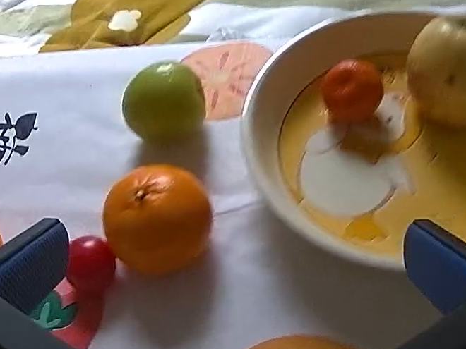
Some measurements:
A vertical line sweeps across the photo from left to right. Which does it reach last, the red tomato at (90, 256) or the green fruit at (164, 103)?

The green fruit.

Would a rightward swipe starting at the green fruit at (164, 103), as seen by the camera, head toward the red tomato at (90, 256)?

No.

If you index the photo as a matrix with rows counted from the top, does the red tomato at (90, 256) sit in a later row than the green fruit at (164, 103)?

Yes.

